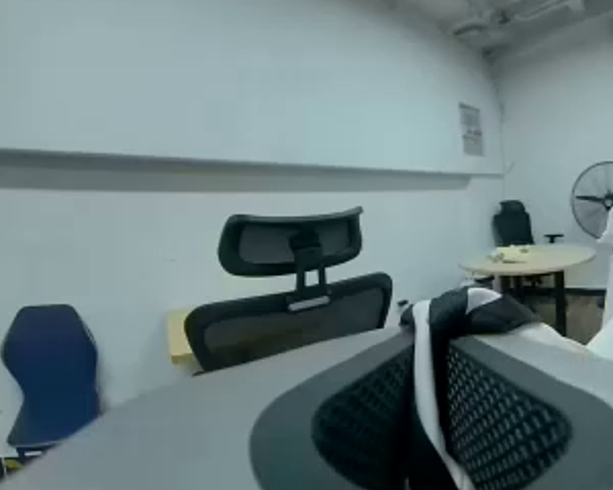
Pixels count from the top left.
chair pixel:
293,299
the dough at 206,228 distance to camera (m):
Not visible
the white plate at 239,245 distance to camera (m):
White plate not visible
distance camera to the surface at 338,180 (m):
2.19
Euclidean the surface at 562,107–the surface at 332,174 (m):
2.66
